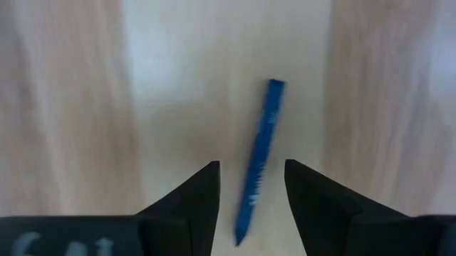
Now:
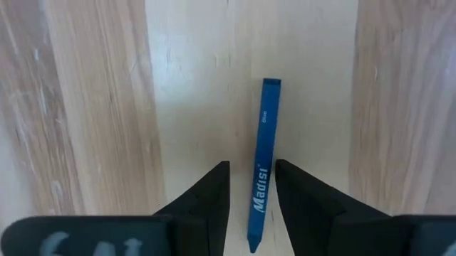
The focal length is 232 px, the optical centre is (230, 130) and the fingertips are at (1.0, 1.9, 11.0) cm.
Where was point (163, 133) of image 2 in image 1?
[142, 129]
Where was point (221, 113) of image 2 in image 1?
[206, 111]
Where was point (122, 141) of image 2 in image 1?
[98, 137]
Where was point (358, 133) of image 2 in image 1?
[332, 131]
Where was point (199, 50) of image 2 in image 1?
[180, 49]
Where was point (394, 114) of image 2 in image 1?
[365, 112]
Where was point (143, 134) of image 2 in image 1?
[121, 130]
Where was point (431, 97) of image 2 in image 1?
[398, 96]
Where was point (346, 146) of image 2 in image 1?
[321, 143]
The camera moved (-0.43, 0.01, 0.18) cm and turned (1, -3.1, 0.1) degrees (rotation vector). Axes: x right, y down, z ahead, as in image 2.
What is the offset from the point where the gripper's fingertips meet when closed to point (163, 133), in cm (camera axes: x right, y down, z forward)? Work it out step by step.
Match in image 1: (142, 129)
Lens distortion: small
With the camera's turn undone = (142, 129) rotated by (-1, 3.1, -0.1) degrees = (156, 133)
Disparity in x = 156 - 163 = -7 px, too small to triangulate
Depth ≈ 10.7 cm
Right of the camera = (x - centre x) · depth / focal length = (163 - 230) · 10.7 / 232 = -3.1 cm
Down from the camera = (y - centre y) · depth / focal length = (133 - 130) · 10.7 / 232 = 0.1 cm
From the fingertips = (right, down, depth) - fingertips = (-3.1, 0.1, 10.7) - (1.0, 1.9, 11.0) = (-4.1, -1.8, -0.3) cm
If I closed now, would that point be between the fingertips? maybe
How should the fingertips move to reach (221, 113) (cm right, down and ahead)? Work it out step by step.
Match in image 1: (206, 111)
Lens distortion: small
With the camera's turn undone = (206, 111) rotated by (-1, 3.1, -0.1) degrees = (219, 115)
Disparity in x = 219 - 221 = -2 px, too small to triangulate
Depth ≈ 10.4 cm
Right of the camera = (x - centre x) · depth / focal length = (221 - 230) · 10.4 / 232 = -0.4 cm
Down from the camera = (y - centre y) · depth / focal length = (113 - 130) · 10.4 / 232 = -0.8 cm
From the fingertips = (right, down, depth) - fingertips = (-0.4, -0.8, 10.4) - (1.0, 1.9, 11.0) = (-1.4, -2.7, -0.6) cm
If I closed now, would that point be between the fingertips? no
